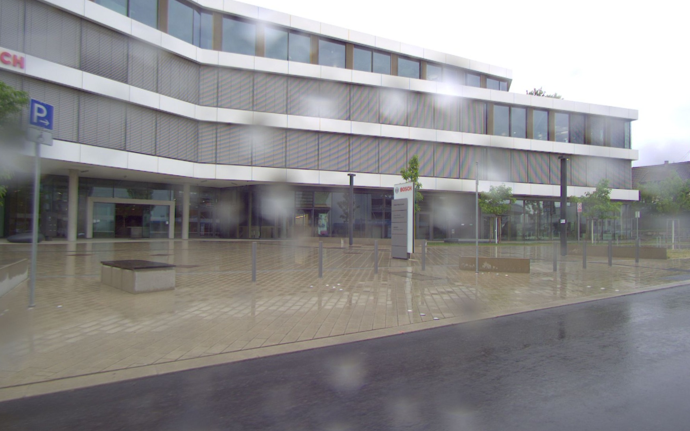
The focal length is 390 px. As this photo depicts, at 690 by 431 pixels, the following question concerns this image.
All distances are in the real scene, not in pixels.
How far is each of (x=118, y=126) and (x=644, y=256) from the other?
2977cm

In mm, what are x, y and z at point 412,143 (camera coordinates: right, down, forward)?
(6038, -6166, 34892)

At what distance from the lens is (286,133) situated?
3144 centimetres

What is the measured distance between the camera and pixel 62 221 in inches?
1110

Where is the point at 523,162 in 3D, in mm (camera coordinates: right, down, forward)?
(17615, -5061, 38777)

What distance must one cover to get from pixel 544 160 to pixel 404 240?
30496mm

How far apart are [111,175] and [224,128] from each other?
30.4 feet

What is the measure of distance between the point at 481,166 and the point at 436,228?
40.2 meters

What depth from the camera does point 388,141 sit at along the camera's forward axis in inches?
1343

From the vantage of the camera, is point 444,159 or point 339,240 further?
point 444,159

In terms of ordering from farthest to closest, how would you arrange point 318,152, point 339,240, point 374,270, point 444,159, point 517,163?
point 517,163
point 444,159
point 318,152
point 339,240
point 374,270

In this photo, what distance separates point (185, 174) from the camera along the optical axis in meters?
28.7

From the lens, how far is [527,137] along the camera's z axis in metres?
38.4

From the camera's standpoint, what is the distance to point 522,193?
39.3 metres

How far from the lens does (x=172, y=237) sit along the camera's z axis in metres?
29.1

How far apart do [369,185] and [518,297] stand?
89.7 ft

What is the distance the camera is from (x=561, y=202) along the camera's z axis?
61.1 ft

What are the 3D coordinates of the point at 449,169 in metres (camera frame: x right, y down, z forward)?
(9.64, -4.10, 36.06)

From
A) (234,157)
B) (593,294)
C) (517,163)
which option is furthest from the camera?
(517,163)

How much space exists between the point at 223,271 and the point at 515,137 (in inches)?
1381

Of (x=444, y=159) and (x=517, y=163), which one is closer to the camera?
(x=444, y=159)

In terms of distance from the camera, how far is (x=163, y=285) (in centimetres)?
780

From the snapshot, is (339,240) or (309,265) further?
(339,240)
